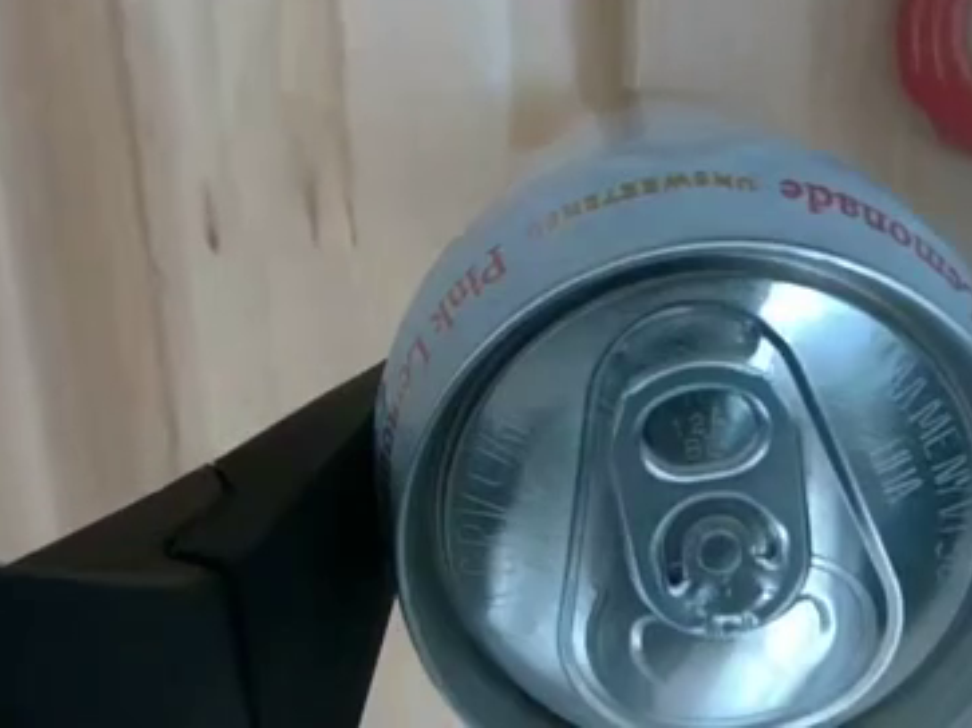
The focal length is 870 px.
Q1. What's the distance between the gripper's fingertips and the can at [713, 472]? Report lengths in mm.
A1. 33 millimeters

